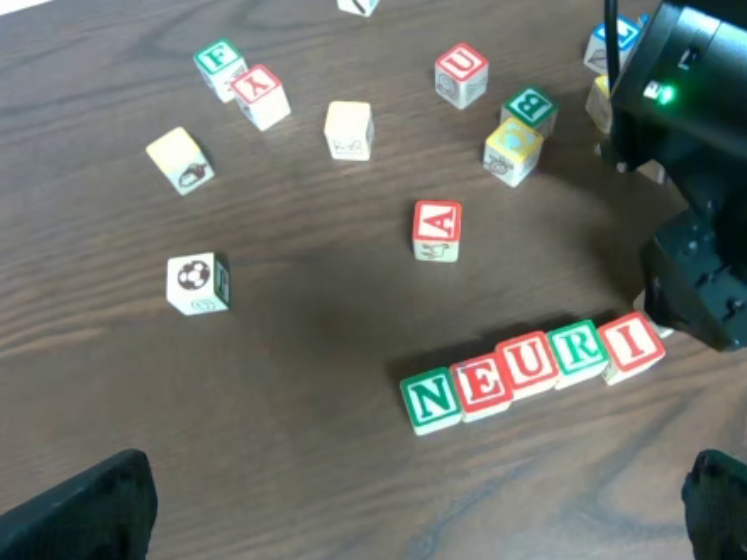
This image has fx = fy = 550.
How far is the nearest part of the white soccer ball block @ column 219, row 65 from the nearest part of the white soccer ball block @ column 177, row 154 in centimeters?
5

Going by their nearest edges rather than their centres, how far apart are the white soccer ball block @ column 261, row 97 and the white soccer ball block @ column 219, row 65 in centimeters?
1

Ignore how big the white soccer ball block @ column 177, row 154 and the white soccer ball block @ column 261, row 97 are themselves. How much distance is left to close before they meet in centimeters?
5

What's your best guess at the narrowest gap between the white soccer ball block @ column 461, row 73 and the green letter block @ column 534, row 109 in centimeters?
3

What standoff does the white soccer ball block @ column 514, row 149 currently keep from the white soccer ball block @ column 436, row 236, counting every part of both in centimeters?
5

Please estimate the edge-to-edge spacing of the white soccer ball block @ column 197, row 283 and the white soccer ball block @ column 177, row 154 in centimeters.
7

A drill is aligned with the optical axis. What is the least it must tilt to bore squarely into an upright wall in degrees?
65

